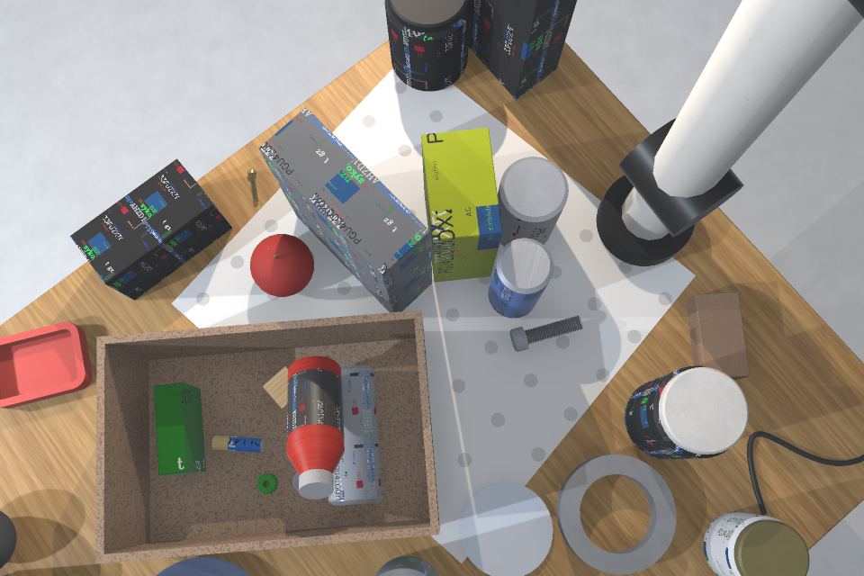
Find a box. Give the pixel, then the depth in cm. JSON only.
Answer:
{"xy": [461, 203], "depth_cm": 72.7}

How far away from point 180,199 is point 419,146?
26.7cm

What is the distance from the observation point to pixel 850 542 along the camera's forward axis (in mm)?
1550

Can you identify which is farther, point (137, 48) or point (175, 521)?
point (137, 48)

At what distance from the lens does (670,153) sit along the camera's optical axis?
66.0 centimetres

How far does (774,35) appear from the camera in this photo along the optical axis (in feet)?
1.404

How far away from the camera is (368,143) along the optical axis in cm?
92.0

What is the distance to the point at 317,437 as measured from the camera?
716 millimetres

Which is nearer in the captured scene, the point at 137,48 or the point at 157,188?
the point at 157,188

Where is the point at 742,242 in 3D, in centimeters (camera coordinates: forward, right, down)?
(89.2, 33.9, -5.0)

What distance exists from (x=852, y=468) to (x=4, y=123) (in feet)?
5.599

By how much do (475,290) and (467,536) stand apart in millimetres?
255

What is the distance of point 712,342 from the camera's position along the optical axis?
0.835 metres

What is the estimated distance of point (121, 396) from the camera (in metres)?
0.781

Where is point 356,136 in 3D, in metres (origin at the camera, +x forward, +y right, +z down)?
(0.921, -0.085, -0.171)

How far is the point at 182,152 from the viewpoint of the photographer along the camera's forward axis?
5.672 feet

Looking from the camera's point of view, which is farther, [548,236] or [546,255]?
[548,236]

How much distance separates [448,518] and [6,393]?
48.1 cm

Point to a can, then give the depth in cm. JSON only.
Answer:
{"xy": [531, 199], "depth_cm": 77.6}
